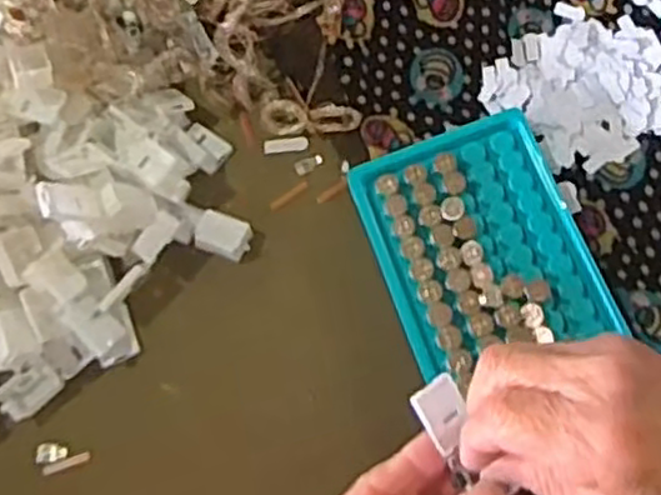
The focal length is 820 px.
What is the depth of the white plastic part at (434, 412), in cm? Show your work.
Endpoints: (421, 388), (459, 460)
Physical span ≈ 3.3 cm
Span in pixels = √((459 - 421)² + (460 - 388)²) = 81 px
Distance from the camera = focal length · physical span / span in pixels = 820 · 3.3 / 81 = 33.4 cm
